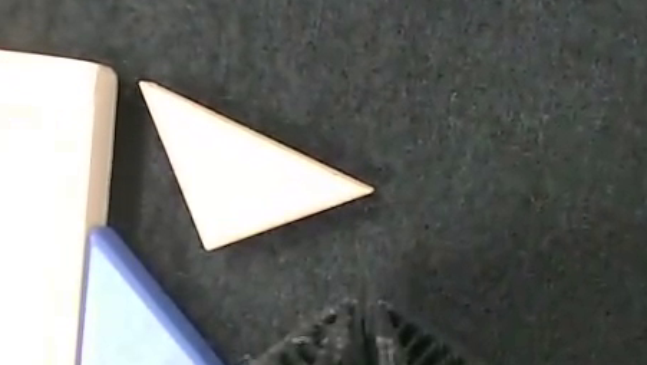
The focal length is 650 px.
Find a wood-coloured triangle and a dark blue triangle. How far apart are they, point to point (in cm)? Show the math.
Wood-coloured triangle: at (234, 165), depth ≈ 12.9 cm
Dark blue triangle: at (135, 361), depth ≈ 13.2 cm
Gap across the image ≈ 4.4 cm
Depth gap = 13.2 - 12.9 = 0.3 cm
Distance = √(gap across the image² + depth gap²) = √(4.4² + 0.3²) = 4.4 cm
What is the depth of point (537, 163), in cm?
13.5
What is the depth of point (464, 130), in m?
0.14
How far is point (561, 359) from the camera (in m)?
0.14
